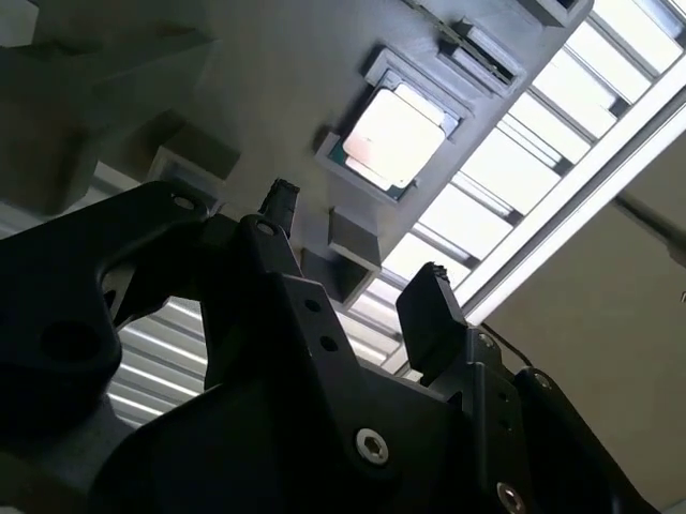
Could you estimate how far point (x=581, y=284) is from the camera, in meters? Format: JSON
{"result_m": 1.26}
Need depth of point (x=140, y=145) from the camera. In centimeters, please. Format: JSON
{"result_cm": 23}
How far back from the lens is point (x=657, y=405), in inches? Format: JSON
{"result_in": 61}
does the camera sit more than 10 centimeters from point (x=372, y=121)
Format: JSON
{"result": true}
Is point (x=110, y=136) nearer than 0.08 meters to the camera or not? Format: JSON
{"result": false}
